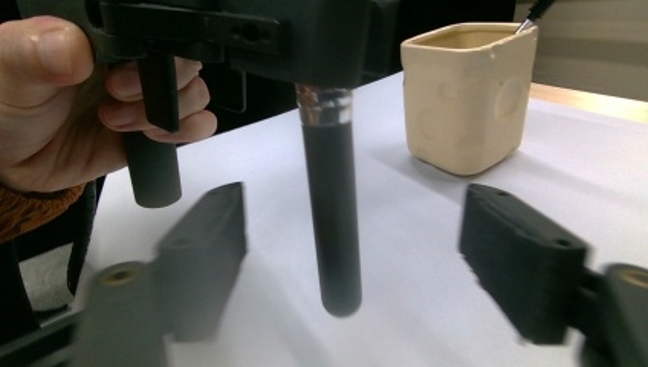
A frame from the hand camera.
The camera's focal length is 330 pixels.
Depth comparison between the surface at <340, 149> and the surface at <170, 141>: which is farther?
The surface at <170, 141>
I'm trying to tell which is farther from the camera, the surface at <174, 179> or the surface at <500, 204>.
The surface at <174, 179>
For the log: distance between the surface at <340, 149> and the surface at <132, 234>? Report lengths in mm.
281 millimeters
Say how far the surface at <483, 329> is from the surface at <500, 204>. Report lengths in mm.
119 millimeters
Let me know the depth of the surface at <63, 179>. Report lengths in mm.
177 millimeters
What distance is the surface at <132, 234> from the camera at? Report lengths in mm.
309 millimeters
